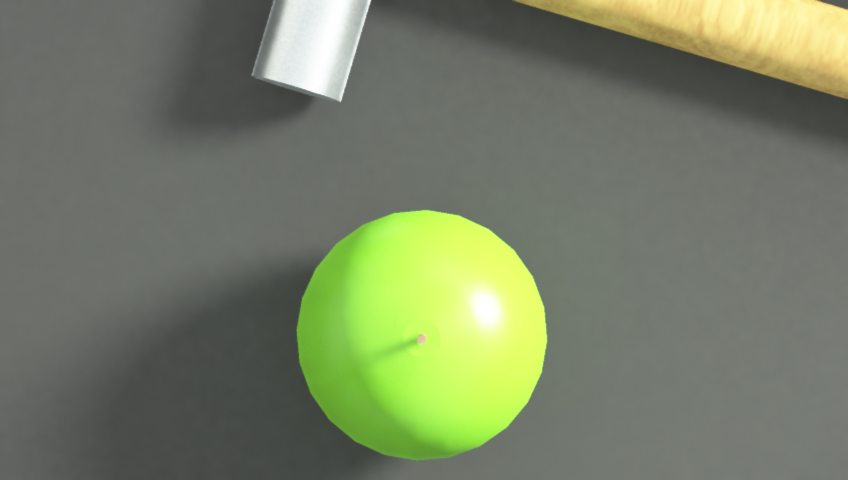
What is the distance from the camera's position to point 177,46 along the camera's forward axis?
773 mm

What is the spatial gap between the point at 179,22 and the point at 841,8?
7.64 inches

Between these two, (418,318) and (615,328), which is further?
(615,328)

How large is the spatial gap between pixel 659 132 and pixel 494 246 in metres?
0.08

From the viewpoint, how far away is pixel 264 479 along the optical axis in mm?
772

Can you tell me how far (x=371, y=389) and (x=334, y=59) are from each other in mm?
101

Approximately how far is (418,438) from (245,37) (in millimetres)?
137

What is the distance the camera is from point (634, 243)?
30.43 inches

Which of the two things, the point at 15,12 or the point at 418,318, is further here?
the point at 15,12

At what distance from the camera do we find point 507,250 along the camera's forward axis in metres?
0.73

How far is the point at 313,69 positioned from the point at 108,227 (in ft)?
0.26

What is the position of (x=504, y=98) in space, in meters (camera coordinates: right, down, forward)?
(0.024, -0.042, 0.773)

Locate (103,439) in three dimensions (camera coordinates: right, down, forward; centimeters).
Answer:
(-9.5, 5.9, 77.2)

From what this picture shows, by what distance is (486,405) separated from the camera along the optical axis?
717 mm

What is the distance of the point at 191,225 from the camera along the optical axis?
0.77 m

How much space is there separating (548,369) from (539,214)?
0.151ft

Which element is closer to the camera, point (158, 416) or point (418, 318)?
point (418, 318)

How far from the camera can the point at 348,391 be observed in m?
0.72

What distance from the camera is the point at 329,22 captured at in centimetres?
74.7

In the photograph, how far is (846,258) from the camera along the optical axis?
773 millimetres

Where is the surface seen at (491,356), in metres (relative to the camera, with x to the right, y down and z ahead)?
(0.018, 0.032, 0.712)
